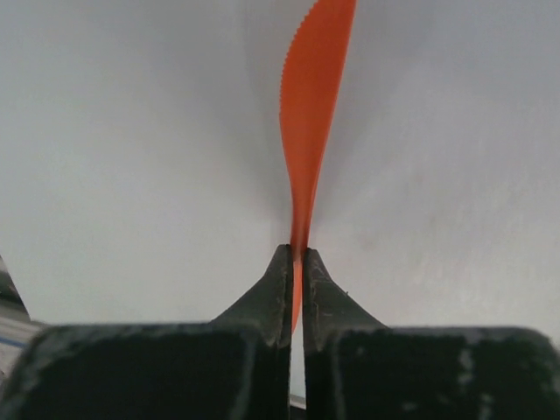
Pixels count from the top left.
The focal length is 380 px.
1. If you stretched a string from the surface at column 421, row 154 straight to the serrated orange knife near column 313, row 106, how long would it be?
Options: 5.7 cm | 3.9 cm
3.9 cm
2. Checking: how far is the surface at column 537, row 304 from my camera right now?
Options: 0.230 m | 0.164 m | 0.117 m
0.164 m
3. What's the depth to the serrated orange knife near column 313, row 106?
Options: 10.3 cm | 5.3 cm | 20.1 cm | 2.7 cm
10.3 cm
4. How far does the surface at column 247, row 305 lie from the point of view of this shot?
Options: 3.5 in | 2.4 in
3.5 in
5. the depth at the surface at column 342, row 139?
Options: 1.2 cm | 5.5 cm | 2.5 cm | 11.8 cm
11.8 cm
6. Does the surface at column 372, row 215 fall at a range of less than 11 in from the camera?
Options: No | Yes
Yes
